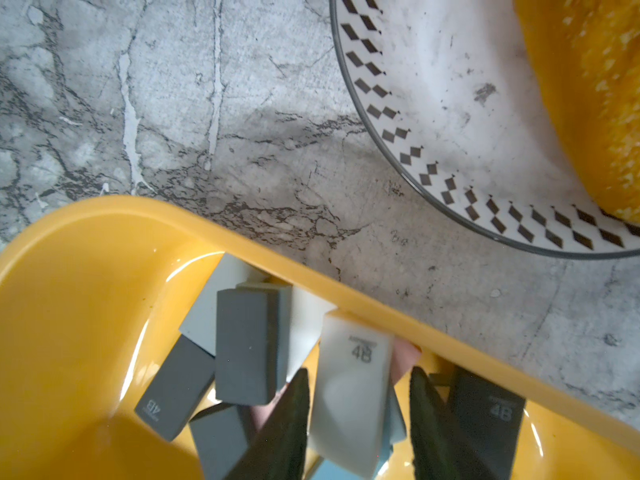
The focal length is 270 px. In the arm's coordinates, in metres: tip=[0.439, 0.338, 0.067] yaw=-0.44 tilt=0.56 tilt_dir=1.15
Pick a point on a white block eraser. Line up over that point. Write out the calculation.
White block eraser: at (352, 407)
Going straight down, the gripper lands at: (362, 386)
Error right in the picture ≈ -0.003 m
Error up in the picture ≈ -0.007 m
Picture right, in the arm's axes = (cos(yaw), sin(yaw)) = (cos(-0.44), sin(-0.44)) = (0.905, -0.426)
Picture up, in the arm's axes = (-sin(yaw), cos(yaw)) = (0.426, 0.905)
Move = error right × picture right + error up × picture up = -0.003 × (0.905, -0.426) + (-0.007) × (0.426, 0.905) = (-0.006, -0.005) m
New position = tip + move = (0.439, 0.338) + (-0.006, -0.005) = (0.433, 0.333) m
Length of the move = √((-0.006)² + (-0.005)²) = 0.008 m
Lined up to begin with (within 0.02 m)? 0.008 < 0.02, so yes
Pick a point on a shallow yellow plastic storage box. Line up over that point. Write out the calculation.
Shallow yellow plastic storage box: at (68, 299)
Going straight down, the gripper lands at: (362, 386)
Error right in the picture ≈ -0.116 m
Error up in the picture ≈ 0.026 m
Picture right, in the arm's axes = (cos(yaw), sin(yaw)) = (cos(-0.44), sin(-0.44)) = (0.905, -0.426)
Picture up, in the arm's axes = (-sin(yaw), cos(yaw)) = (0.426, 0.905)
Move = error right × picture right + error up × picture up = -0.116 × (0.905, -0.426) + 0.026 × (0.426, 0.905) = (-0.094, 0.073) m
New position = tip + move = (0.439, 0.338) + (-0.094, 0.073) = (0.345, 0.411) m
Length of the move = √((-0.094)² + 0.073²) = 0.119 m
Lined up to begin with (within 0.02 m)? 0.119 ≥ 0.02, so no
